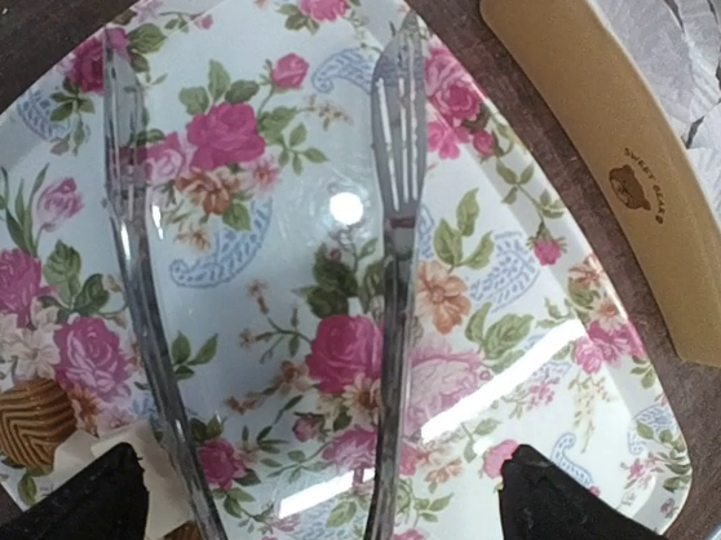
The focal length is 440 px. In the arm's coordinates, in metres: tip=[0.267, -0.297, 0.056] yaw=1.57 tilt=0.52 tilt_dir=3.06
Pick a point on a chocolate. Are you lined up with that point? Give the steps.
Chocolate: at (32, 417)
Where the gripper would land: (317, 426)
Offset right in the picture ≈ -0.092 m
Offset up in the picture ≈ 0.000 m
Picture right, in the arm's axes = (cos(yaw), sin(yaw)) = (cos(1.57), sin(1.57)) = (0.001, 1.000)
Picture up, in the arm's axes = (-sin(yaw), cos(yaw)) = (-1.000, 0.001)
Move = offset right * picture right + offset up * picture up = -0.092 * (0.001, 1.000) + 0.000 * (-1.000, 0.001) = (0.000, -0.092) m
New position = tip + move = (0.267, -0.297) + (0.000, -0.092) = (0.267, -0.389) m
Length of the move = sqrt(0.000^2 + (-0.092)^2) = 0.092 m
Lined up (within 0.02 m)? 0.092 >= 0.02, so no
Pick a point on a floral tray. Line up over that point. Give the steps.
Floral tray: at (253, 49)
Where the gripper would land: (317, 426)
Offset right in the picture ≈ -0.023 m
Offset up in the picture ≈ 0.124 m
Picture right, in the arm's axes = (cos(yaw), sin(yaw)) = (cos(1.57), sin(1.57)) = (0.001, 1.000)
Picture up, in the arm's axes = (-sin(yaw), cos(yaw)) = (-1.000, 0.001)
Move = offset right * picture right + offset up * picture up = -0.023 * (0.001, 1.000) + 0.124 * (-1.000, 0.001) = (-0.124, -0.023) m
New position = tip + move = (0.267, -0.297) + (-0.124, -0.023) = (0.143, -0.320) m
Length of the move = sqrt((-0.124)^2 + (-0.023)^2) = 0.126 m
Lined up before moving (within 0.02 m)? 0.126 >= 0.02, so no
